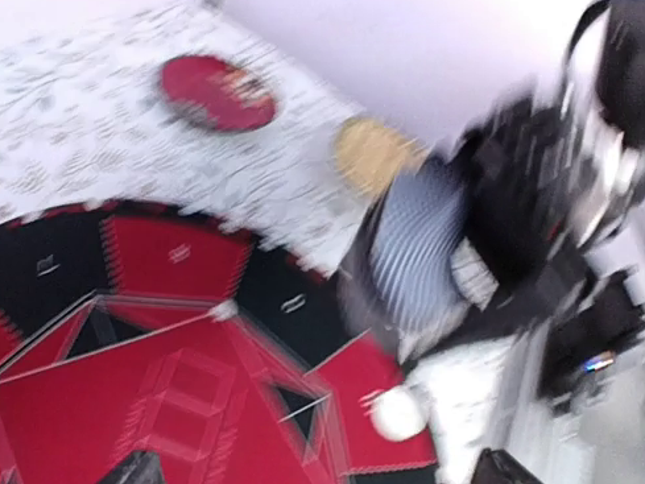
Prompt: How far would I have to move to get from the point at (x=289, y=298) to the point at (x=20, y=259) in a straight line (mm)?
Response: 238 millimeters

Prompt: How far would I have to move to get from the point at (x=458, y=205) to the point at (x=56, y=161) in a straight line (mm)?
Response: 374 millimeters

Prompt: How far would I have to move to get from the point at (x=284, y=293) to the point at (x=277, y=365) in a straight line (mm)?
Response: 73 millimeters

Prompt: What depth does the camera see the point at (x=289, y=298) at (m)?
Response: 0.405 meters

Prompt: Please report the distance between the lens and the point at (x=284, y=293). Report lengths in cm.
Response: 40.6 centimeters

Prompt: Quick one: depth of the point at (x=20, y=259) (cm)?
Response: 30.6 centimeters

